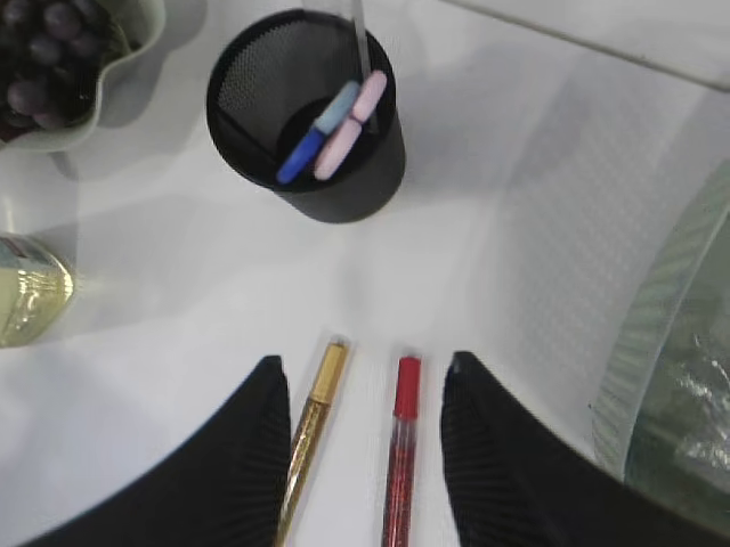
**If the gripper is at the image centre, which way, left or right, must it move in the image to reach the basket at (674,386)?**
right

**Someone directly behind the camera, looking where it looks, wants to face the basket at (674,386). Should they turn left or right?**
right

